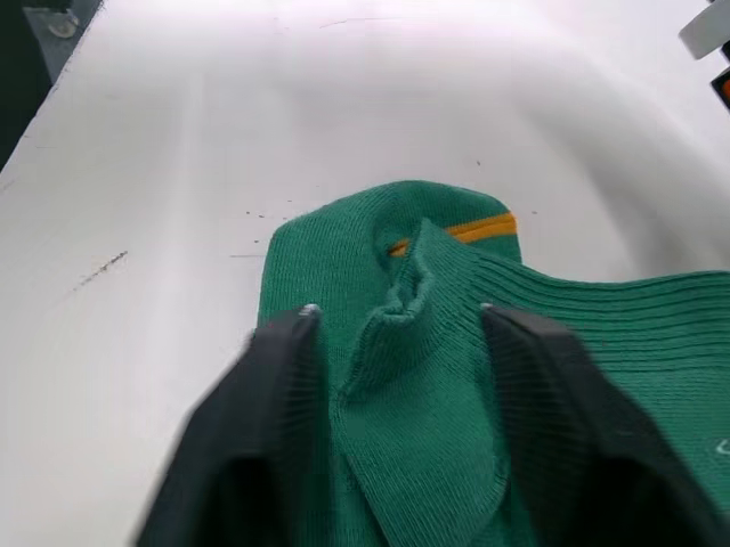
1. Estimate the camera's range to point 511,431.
Looks like 8 cm.
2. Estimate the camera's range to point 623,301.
Looks like 12 cm.
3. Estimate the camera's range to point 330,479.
Looks like 8 cm.
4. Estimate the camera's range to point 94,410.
Looks like 10 cm.
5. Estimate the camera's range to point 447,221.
Looks like 13 cm.
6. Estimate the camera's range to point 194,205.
Looks like 14 cm.
